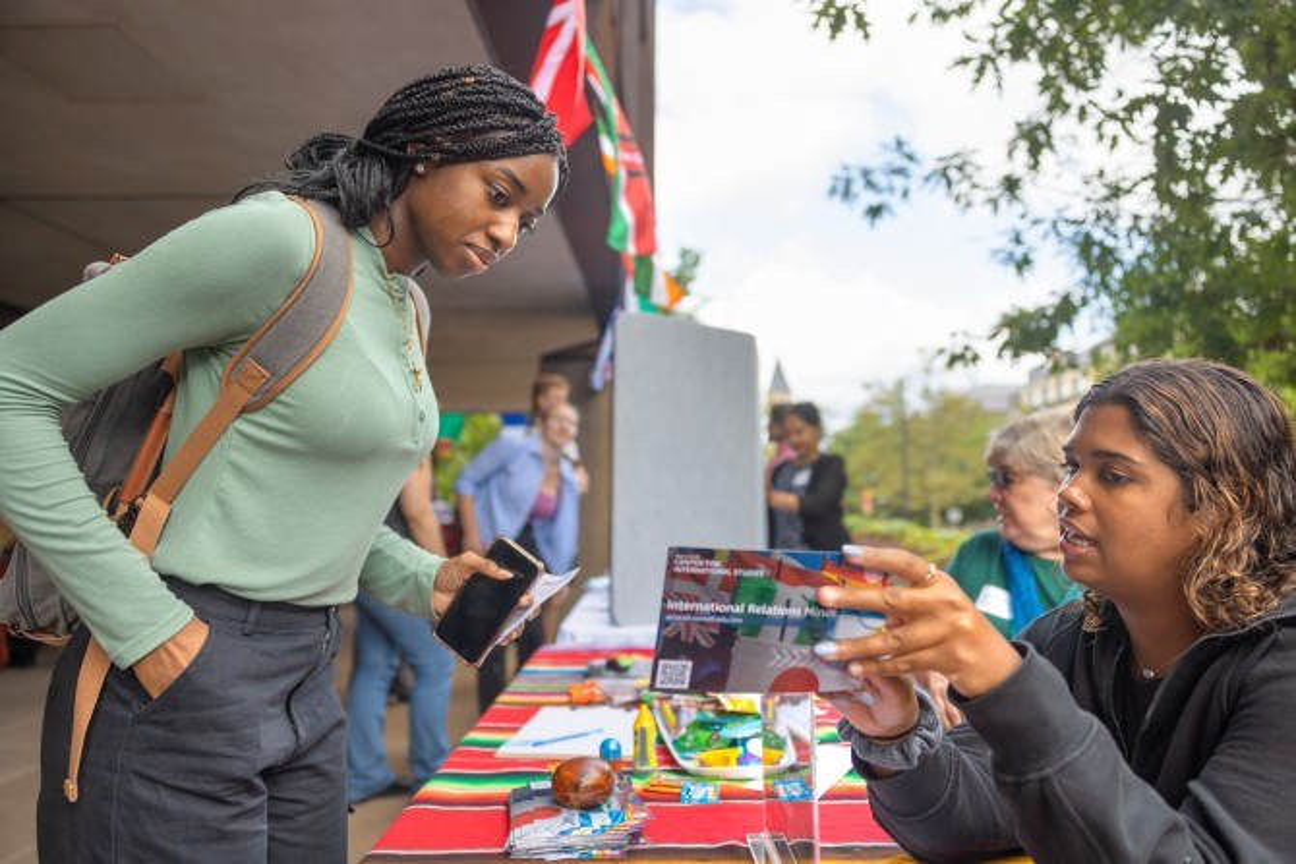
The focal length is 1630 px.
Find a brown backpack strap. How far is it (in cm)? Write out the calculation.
Position in the image: (233, 401)
Opposite edges: (64, 789), (337, 215)
Apparent size = sqrt((337 - 64)^2 + (789 - 215)^2) = 636 px
Real size: about 71.3 cm
Distance from the camera = focal length * real size / apparent size = 1630 * 71.3 / 636 = 182.7 cm
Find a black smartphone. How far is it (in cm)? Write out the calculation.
Position in the image: (486, 602)
Opposite edges: (453, 650), (525, 549)
Apparent size = sqrt((525 - 453)^2 + (650 - 549)^2) = 124 px
Real size: about 16.1 cm
Distance from the camera = focal length * real size / apparent size = 1630 * 16.1 / 124 = 211.6 cm
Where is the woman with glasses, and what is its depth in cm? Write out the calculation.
Position in the image: (1022, 526)
Opposite edges: (1004, 634), (1035, 414)
Apparent size = sqrt((1035 - 1004)^2 + (634 - 414)^2) = 222 px
Real size: about 44.8 cm
Distance from the camera = focal length * real size / apparent size = 1630 * 44.8 / 222 = 328.9 cm
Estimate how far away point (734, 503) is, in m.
4.220
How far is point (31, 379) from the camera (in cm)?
173.5
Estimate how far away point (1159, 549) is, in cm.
180.1
